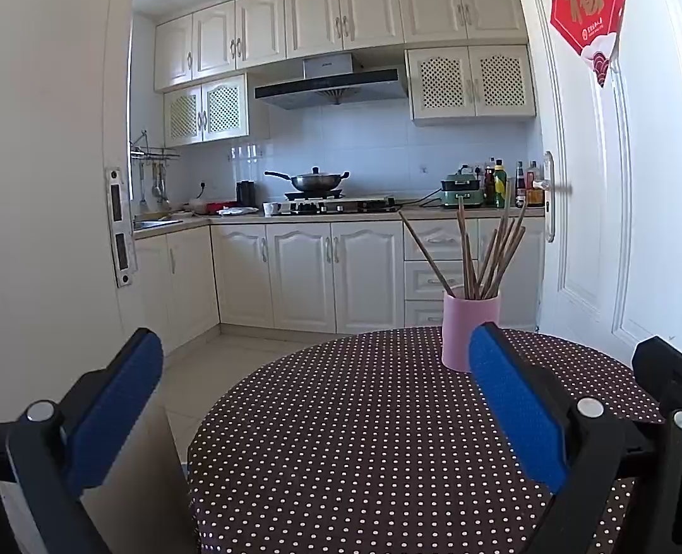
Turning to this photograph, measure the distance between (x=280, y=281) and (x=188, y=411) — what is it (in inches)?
39.06

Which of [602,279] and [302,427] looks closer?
[302,427]

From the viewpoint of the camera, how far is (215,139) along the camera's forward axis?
2466 millimetres

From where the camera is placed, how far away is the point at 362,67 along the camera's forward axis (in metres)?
2.218

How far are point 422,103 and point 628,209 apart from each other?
1.734m

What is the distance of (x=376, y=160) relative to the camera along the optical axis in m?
2.454

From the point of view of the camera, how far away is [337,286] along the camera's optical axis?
7.257ft

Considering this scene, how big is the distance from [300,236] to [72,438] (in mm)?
2152

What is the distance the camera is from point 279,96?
84.07 inches

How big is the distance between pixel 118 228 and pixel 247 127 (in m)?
2.207

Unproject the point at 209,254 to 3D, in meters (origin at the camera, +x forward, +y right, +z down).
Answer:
(2.341, -0.814, -0.128)

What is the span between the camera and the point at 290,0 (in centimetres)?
196.9

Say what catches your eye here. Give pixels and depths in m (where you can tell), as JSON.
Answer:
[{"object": "open white door", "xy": [629, 176], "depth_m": 0.553}, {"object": "brown polka-dot cloth", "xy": [377, 459], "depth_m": 0.358}, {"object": "pink cup", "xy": [464, 330]}]

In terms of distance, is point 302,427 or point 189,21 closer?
point 302,427

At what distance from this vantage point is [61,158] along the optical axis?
304 millimetres

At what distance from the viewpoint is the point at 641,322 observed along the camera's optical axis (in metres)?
0.549

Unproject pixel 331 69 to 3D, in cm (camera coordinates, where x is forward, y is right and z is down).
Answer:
(207.4, -4.6, -122.0)
